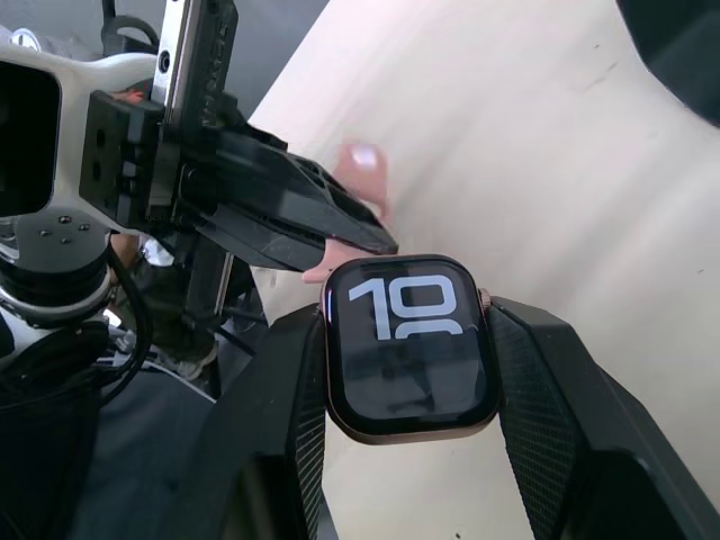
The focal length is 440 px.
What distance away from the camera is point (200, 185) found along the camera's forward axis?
0.132 metres

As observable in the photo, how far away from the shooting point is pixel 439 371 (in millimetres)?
87

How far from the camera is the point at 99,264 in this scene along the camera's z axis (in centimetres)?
25.9

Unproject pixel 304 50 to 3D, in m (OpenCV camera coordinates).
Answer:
(-0.073, -0.278, 0.562)

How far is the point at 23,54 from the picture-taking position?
0.391ft

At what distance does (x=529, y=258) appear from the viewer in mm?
181

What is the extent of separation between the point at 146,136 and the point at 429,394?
0.341ft

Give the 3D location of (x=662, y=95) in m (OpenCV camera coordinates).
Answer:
(0.118, -0.068, 0.172)

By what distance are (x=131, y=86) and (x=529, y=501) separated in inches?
6.23

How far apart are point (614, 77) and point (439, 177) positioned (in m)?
0.093

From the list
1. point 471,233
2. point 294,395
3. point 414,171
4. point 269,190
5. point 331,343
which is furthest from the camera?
point 414,171

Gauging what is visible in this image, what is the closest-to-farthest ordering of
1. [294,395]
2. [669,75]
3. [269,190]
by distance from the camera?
[294,395]
[269,190]
[669,75]

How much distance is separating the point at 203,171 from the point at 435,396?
0.307 ft

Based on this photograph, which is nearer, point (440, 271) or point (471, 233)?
point (440, 271)

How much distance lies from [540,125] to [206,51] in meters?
0.155

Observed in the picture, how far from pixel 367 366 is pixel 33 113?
0.118 m

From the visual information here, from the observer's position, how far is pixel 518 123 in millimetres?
222

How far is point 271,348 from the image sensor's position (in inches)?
3.10

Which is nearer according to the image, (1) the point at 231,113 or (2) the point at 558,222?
(1) the point at 231,113

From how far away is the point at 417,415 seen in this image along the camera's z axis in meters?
0.083

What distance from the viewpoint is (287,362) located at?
0.074m

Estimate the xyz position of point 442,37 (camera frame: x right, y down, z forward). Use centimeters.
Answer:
(5.9, -16.8, 32.1)

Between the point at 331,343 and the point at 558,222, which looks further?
the point at 558,222
